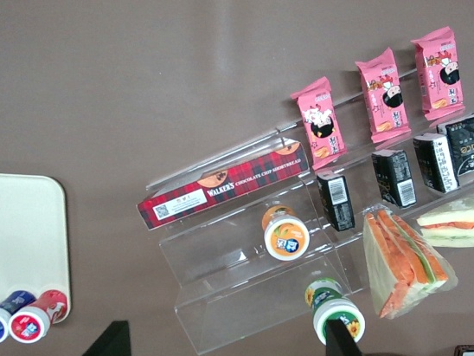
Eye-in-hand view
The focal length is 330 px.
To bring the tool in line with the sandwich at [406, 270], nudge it right.
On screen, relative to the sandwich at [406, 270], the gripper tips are lower.
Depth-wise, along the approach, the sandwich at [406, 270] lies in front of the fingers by 8 in.
